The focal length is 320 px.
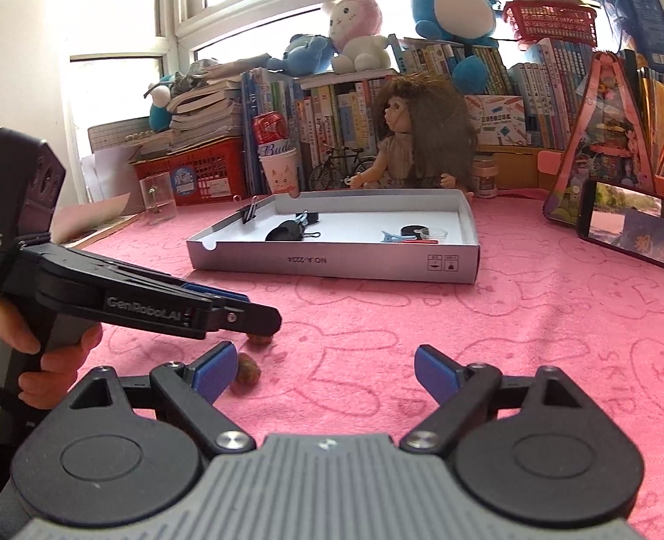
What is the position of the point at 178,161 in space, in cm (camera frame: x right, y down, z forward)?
(-38.9, -27.6, 73.2)

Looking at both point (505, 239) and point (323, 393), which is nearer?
point (323, 393)

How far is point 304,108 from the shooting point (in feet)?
2.090

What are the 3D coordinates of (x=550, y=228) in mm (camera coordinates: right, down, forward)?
(286, -54, 356)

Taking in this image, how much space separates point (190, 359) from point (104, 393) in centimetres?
14.2

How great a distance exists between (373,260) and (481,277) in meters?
0.098

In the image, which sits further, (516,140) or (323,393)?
(516,140)

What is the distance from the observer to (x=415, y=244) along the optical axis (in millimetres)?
257

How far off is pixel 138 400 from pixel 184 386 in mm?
19

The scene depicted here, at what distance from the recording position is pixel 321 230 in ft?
1.374

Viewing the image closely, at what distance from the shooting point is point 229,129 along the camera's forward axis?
0.643 metres

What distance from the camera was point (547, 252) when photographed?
0.297 m

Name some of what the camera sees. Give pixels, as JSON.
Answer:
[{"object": "window", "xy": [113, 100]}]

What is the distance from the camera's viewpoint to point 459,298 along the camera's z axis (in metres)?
0.242

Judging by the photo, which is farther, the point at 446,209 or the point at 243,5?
the point at 243,5

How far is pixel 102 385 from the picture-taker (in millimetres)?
71

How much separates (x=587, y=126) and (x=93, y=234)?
2.957 ft

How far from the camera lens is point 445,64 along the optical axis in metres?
0.531
